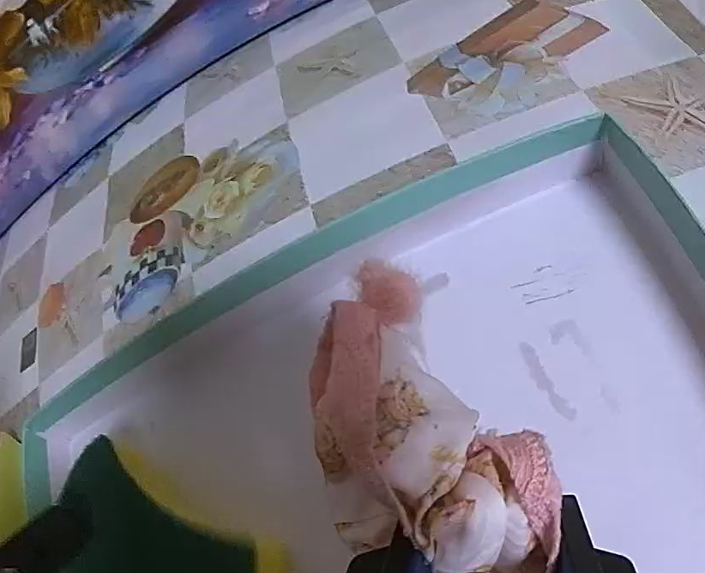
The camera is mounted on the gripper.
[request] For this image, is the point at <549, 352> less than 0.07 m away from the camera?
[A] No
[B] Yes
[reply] [A] No
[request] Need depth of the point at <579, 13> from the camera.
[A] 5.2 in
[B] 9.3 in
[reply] [B] 9.3 in
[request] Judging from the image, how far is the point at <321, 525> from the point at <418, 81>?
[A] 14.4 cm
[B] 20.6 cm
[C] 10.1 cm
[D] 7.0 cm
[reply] [B] 20.6 cm
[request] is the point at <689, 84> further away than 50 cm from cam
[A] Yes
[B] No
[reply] [B] No
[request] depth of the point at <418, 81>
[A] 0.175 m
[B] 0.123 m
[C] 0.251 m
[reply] [C] 0.251 m
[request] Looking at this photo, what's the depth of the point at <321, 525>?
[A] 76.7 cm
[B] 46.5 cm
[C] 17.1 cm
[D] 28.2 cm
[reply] [C] 17.1 cm
